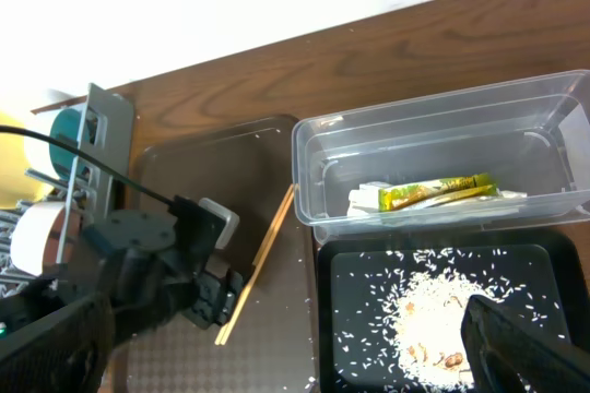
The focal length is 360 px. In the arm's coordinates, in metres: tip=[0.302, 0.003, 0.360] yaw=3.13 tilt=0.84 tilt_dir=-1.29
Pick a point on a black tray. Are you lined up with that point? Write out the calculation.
Black tray: at (552, 277)
Where the gripper would land if lowered straight down: (379, 330)
Gap right in the picture ≈ 0.188 m
Gap up in the picture ≈ 0.053 m
Picture right, in the arm's axes = (cos(yaw), sin(yaw)) = (cos(3.13), sin(3.13)) = (-1.000, 0.012)
Picture up, in the arm's axes = (-sin(yaw), cos(yaw)) = (-0.012, -1.000)
Move = gap right · picture right + gap up · picture up = 0.188 · (-1.000, 0.012) + 0.053 · (-0.012, -1.000) = (-0.189, -0.051) m
New position = tip + move = (0.302, 0.003) + (-0.189, -0.051) = (0.113, -0.048) m
Length of the move = √((-0.189)² + (-0.051)²) = 0.196 m
Lined up (within 0.02 m)? 0.196 ≥ 0.02, so no
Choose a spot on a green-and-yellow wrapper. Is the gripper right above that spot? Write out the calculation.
Green-and-yellow wrapper: at (399, 197)
Where the gripper would land if lowered straight down: (379, 330)
Gap right in the picture ≈ 0.040 m
Gap up in the picture ≈ 0.151 m
Picture right, in the arm's axes = (cos(yaw), sin(yaw)) = (cos(3.13), sin(3.13)) = (-1.000, 0.012)
Picture up, in the arm's axes = (-sin(yaw), cos(yaw)) = (-0.012, -1.000)
Move = gap right · picture right + gap up · picture up = 0.040 · (-1.000, 0.012) + 0.151 · (-0.012, -1.000) = (-0.042, -0.151) m
New position = tip + move = (0.302, 0.003) + (-0.042, -0.151) = (0.260, -0.148) m
Length of the move = √((-0.042)² + (-0.151)²) = 0.157 m
Lined up (within 0.02 m)? 0.157 ≥ 0.02, so no
